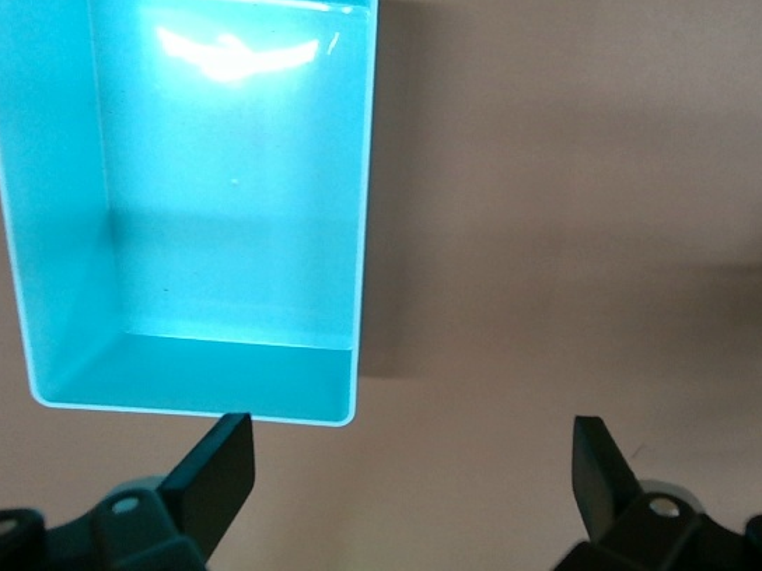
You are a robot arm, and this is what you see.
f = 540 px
What 3D move, in the hand's own frame, puts the fingertips on the blue container located at (x=182, y=95)? (in centimetres) Return JSON. Use signs: + is right and up and forward.
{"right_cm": -20.3, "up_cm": 15.5, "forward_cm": 28.4}
